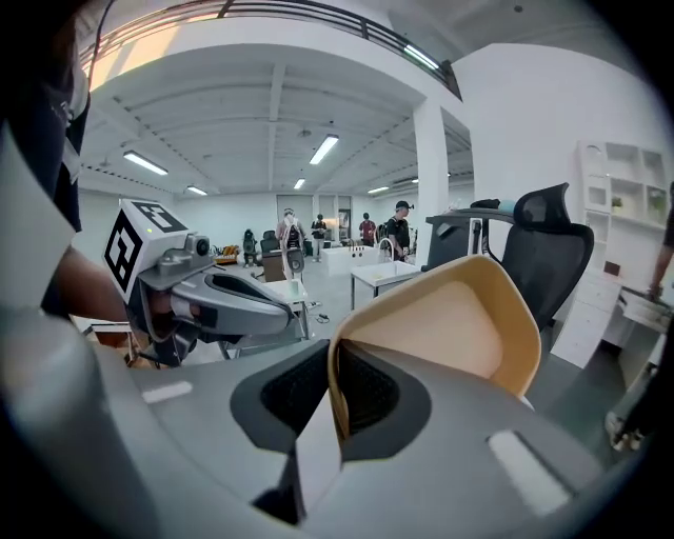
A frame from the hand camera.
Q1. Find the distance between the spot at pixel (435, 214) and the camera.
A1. The spot at pixel (435, 214) lies at roughly 1.38 metres from the camera.

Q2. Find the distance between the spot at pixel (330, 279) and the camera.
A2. The spot at pixel (330, 279) lies at roughly 3.65 metres from the camera.

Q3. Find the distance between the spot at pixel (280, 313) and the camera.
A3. The spot at pixel (280, 313) lies at roughly 0.14 metres from the camera.

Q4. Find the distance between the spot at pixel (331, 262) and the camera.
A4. The spot at pixel (331, 262) lies at roughly 3.83 metres from the camera.

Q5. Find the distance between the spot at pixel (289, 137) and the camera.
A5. The spot at pixel (289, 137) lies at roughly 2.32 metres from the camera.

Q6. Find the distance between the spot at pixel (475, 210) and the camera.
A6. The spot at pixel (475, 210) lies at roughly 0.74 metres from the camera.

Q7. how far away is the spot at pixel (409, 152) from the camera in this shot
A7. Relative to the camera, the spot at pixel (409, 152) sits at a depth of 2.70 metres.

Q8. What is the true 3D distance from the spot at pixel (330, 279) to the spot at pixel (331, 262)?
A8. Between the spot at pixel (330, 279) and the spot at pixel (331, 262), the distance is 0.43 metres.

